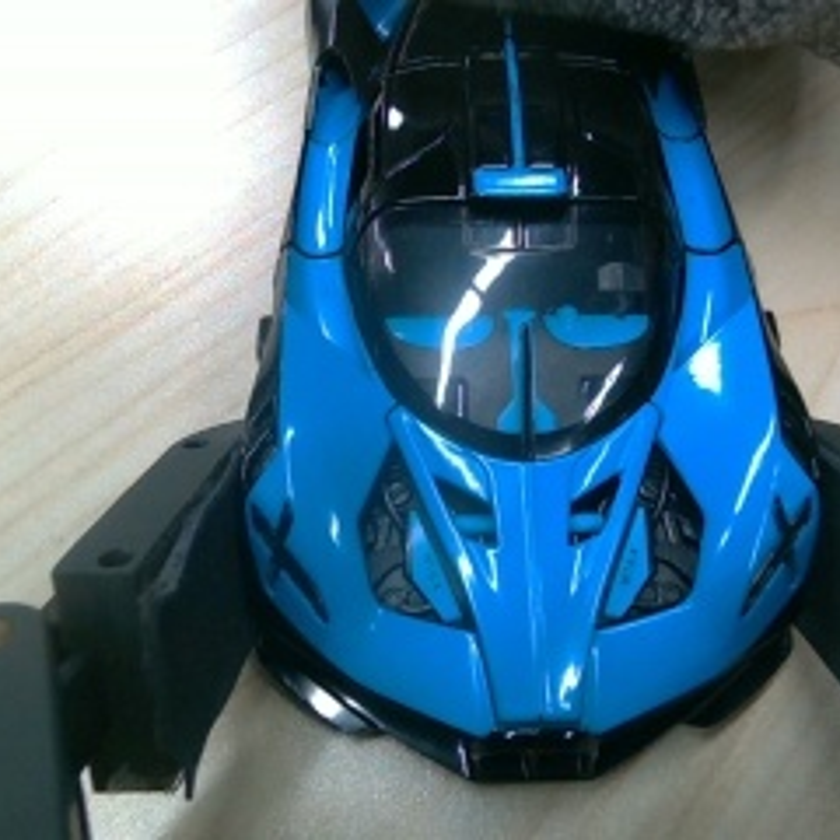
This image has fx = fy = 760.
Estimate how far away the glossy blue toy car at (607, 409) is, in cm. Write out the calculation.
True size ≈ 6.0 cm
Opposite edges: (263, 361), (811, 439)
Size in the image = √((811 - 263)² + (439 - 361)²) = 554 px
Depth = focal length · true size / size in the image = 760 · 6.0 / 554 = 8.2 cm
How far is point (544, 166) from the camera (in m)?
0.085
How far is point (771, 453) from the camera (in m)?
0.079
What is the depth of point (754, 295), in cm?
8.7
